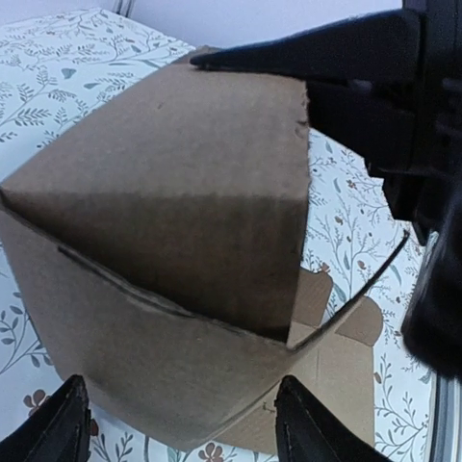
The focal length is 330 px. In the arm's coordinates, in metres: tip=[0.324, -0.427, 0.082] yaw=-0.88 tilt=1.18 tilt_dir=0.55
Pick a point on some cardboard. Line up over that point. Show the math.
Cardboard: at (151, 230)
Going straight down, the gripper lands at: (183, 396)
Offset right in the picture ≈ -0.025 m
Offset up in the picture ≈ 0.012 m
Picture right, in the arm's axes = (cos(yaw), sin(yaw)) = (cos(-0.88), sin(-0.88)) = (0.637, -0.771)
Picture up, in the arm's axes = (-sin(yaw), cos(yaw)) = (0.771, 0.637)
Move = offset right * picture right + offset up * picture up = -0.025 * (0.637, -0.771) + 0.012 * (0.771, 0.637) = (-0.007, 0.027) m
New position = tip + move = (0.324, -0.427) + (-0.007, 0.027) = (0.317, -0.400) m
Length of the move = sqrt((-0.007)^2 + 0.027^2) = 0.028 m
Lined up already (within 0.02 m)? 0.028 >= 0.02, so no
